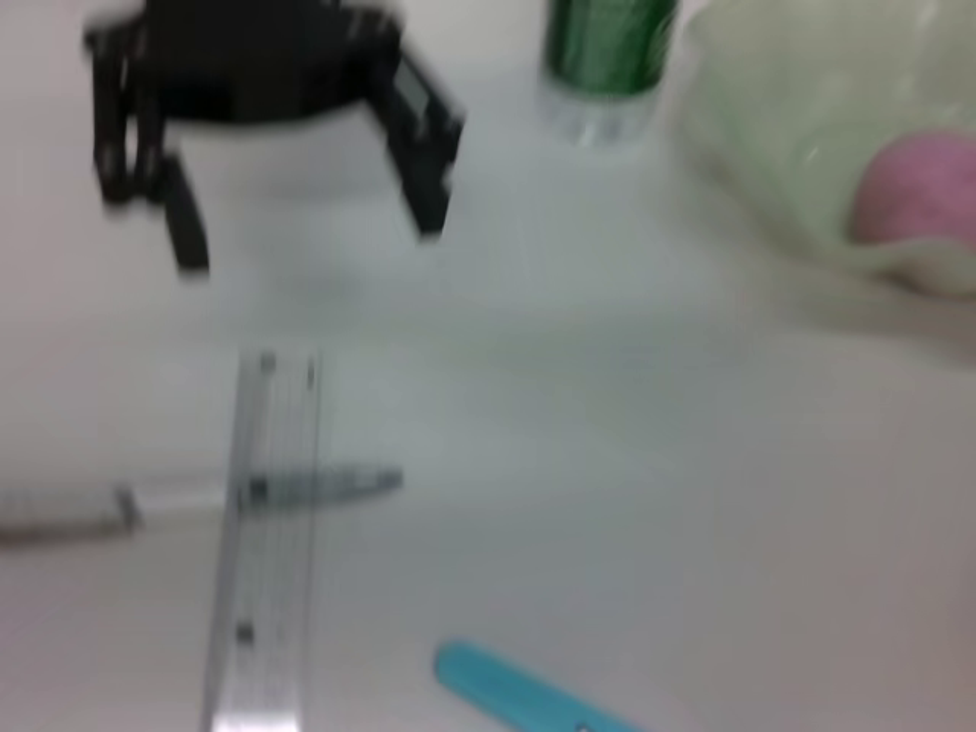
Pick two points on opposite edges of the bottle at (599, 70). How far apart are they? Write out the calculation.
Real size: about 5.4 cm
Edge pixels: (543, 66), (662, 75)
Apparent size = sqrt((662 - 543)^2 + (75 - 66)^2) = 119 px
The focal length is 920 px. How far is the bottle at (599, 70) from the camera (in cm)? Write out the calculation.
Distance = focal length * real size / apparent size = 920 * 5.4 / 119 = 41.7 cm
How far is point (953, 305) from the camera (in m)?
0.394
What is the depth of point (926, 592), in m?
0.316
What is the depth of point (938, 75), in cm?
45.9
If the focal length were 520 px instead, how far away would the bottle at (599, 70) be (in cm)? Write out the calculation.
Distance = focal length * real size / apparent size = 520 * 5.4 / 119 = 23.6 cm
